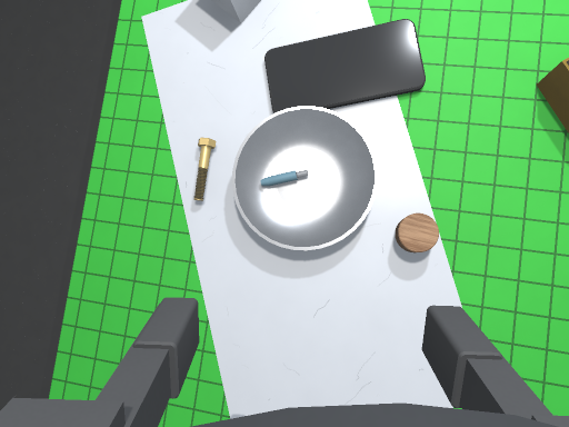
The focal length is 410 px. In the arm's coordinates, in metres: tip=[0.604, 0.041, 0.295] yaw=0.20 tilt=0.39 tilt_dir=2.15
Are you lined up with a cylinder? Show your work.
Cylinder: at (417, 232)
Spot straight below the gripper: (335, 277)
Gap right in the picture ≈ 0.068 m
Gap up in the picture ≈ 0.041 m
Picture right, in the arm's axes = (cos(yaw), sin(yaw)) = (cos(0.20), sin(0.20)) = (0.980, 0.199)
Picture up, in the arm's axes = (-sin(yaw), cos(yaw)) = (-0.199, 0.980)
Move = gap right × picture right + gap up × picture up = 0.068 × (0.980, 0.199) + 0.041 × (-0.199, 0.980) = (0.058, 0.054) m
New position = tip + move = (0.604, 0.041) + (0.058, 0.054) = (0.662, 0.095) m
Distance to move = √(0.058² + 0.054²) = 0.079 m
Lined up (within 0.02 m)? 0.079 ≥ 0.02, so no
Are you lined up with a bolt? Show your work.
Bolt: at (203, 166)
Spot straight below the gripper: (335, 277)
Gap right in the picture ≈ -0.127 m
Gap up in the picture ≈ 0.101 m
Picture right, in the arm's axes = (cos(yaw), sin(yaw)) = (cos(0.20), sin(0.20)) = (0.980, 0.199)
Picture up, in the arm's axes = (-sin(yaw), cos(yaw)) = (-0.199, 0.980)
Move = gap right × picture right + gap up × picture up = -0.127 × (0.980, 0.199) + 0.101 × (-0.199, 0.980) = (-0.145, 0.074) m
New position = tip + move = (0.604, 0.041) + (-0.145, 0.074) = (0.459, 0.115) m
Distance to move = √((-0.145)² + 0.074²) = 0.163 m
Lined up (within 0.02 m)? 0.163 ≥ 0.02, so no
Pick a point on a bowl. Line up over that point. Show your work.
Bowl: at (315, 195)
Spot straight below the gripper: (335, 277)
Gap right in the picture ≈ -0.020 m
Gap up in the picture ≈ 0.076 m
Picture right, in the arm's axes = (cos(yaw), sin(yaw)) = (cos(0.20), sin(0.20)) = (0.980, 0.199)
Picture up, in the arm's axes = (-sin(yaw), cos(yaw)) = (-0.199, 0.980)
Move = gap right × picture right + gap up × picture up = -0.020 × (0.980, 0.199) + 0.076 × (-0.199, 0.980) = (-0.035, 0.070) m
New position = tip + move = (0.604, 0.041) + (-0.035, 0.070) = (0.569, 0.111) m
Distance to move = √((-0.035)² + 0.070²) = 0.078 m
Lined up before the move (within 0.02 m)? 0.078 ≥ 0.02, so no
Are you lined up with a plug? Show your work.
Plug: at (283, 178)
Spot straight below the gripper: (335, 277)
Gap right in the picture ≈ -0.048 m
Gap up in the picture ≈ 0.088 m
Picture right, in the arm's axes = (cos(yaw), sin(yaw)) = (cos(0.20), sin(0.20)) = (0.980, 0.199)
Picture up, in the arm's axes = (-sin(yaw), cos(yaw)) = (-0.199, 0.980)
Move = gap right × picture right + gap up × picture up = -0.048 × (0.980, 0.199) + 0.088 × (-0.199, 0.980) = (-0.065, 0.077) m
New position = tip + move = (0.604, 0.041) + (-0.065, 0.077) = (0.539, 0.118) m
Distance to move = √((-0.065)² + 0.077²) = 0.101 m
Lined up (within 0.02 m)? 0.101 ≥ 0.02, so no
